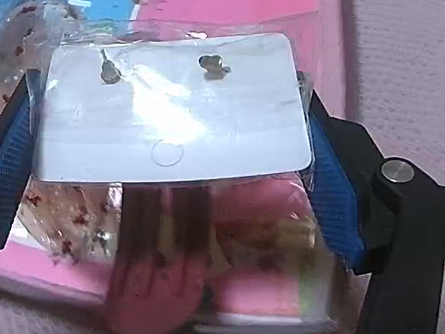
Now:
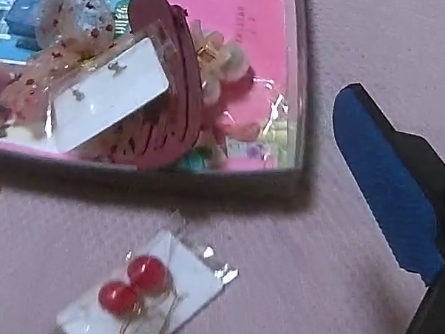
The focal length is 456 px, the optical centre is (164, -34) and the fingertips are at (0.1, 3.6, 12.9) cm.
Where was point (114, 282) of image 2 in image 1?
out of view
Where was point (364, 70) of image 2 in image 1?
[414, 134]
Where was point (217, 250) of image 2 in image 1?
out of view
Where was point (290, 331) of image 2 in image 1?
out of view
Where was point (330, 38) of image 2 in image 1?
[378, 91]
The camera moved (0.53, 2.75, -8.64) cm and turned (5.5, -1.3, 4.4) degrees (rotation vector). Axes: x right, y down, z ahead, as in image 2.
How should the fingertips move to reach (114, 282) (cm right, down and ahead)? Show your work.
In image 1: out of view, so can't triangulate
Depth by eye ≈ 16.1 cm
Right of the camera ≈ -2.2 cm
Down from the camera ≈ 13.6 cm
From the fingertips = (right, down, depth) - fingertips = (-2.2, 13.6, 16.1) - (0.1, 3.6, 12.9) = (-2.3, 10.0, 3.2) cm
Between the fingers? no
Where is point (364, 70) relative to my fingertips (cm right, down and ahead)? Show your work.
In image 1: (414, 134)
Lens distortion: too large to triangulate
Depth by eye ≈ 24.2 cm
Right of the camera ≈ 11.6 cm
Down from the camera ≈ 6.0 cm
From the fingertips = (right, down, depth) - fingertips = (11.6, 6.0, 24.2) - (0.1, 3.6, 12.9) = (11.5, 2.4, 11.3) cm
Between the fingers? no
